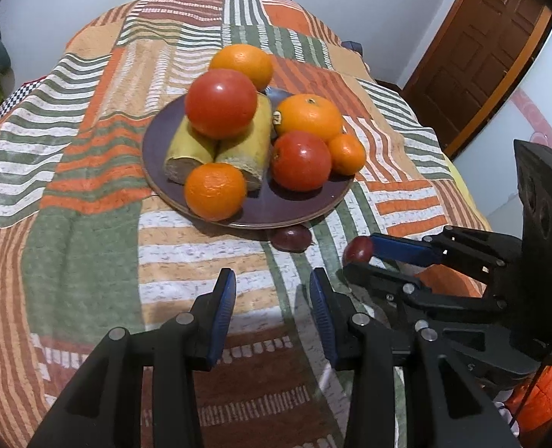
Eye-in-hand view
the depth at the dark plate at (167,183)? Reply in plain English.

Roughly 15.3 cm from the viewpoint.

Quick one: point (194,35) or point (287,210), which is farther out from the camera? Reply in plain English.

Farther: point (194,35)

Depth estimate for point (140,298), please. Reply in plain English.

The depth is 11.8 cm.

Depth of point (147,170) from the viewer? Reply in plain English.

15.2 cm, roughly.

Estimate how far the dark plate at (167,183) lies from point (295,273) in the physical scene. Reply in plain English.

Around 11.0 cm.

depth from camera for point (295,273)
Reply in plain English.

I'd say 15.2 cm.

